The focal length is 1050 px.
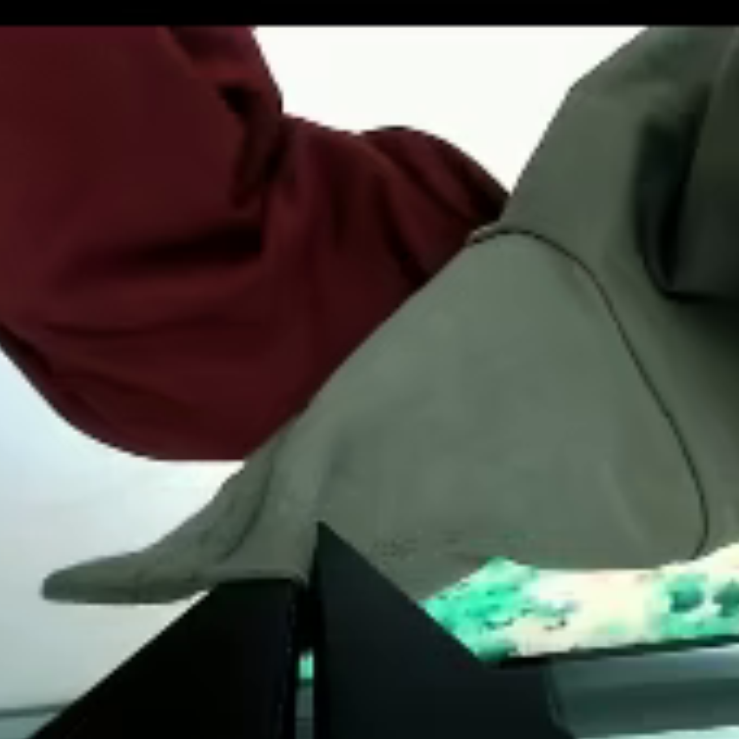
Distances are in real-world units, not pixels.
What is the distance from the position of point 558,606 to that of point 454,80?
0.20 metres

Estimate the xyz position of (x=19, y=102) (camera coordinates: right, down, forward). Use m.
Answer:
(-0.113, -0.087, 0.335)

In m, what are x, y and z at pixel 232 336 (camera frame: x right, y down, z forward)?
(-0.046, -0.011, 0.349)

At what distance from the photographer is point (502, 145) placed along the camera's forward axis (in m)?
0.39

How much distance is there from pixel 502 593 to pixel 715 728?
0.09m

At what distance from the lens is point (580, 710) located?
0.41 m

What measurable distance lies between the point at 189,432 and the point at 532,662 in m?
0.16

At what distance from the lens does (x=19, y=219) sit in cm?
33.9

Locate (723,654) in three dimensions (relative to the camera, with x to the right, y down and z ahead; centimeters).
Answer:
(13.1, 10.6, 39.4)

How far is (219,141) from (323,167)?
0.121 ft

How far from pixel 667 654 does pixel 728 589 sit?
0.111 feet

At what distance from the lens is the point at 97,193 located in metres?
0.34

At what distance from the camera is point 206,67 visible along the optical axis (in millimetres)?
346

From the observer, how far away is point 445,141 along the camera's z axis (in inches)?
14.92

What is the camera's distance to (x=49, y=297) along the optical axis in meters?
0.34

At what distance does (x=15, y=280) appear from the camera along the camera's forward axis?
339 millimetres

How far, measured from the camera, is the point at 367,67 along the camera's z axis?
1.289 ft

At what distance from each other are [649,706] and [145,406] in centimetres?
22.1
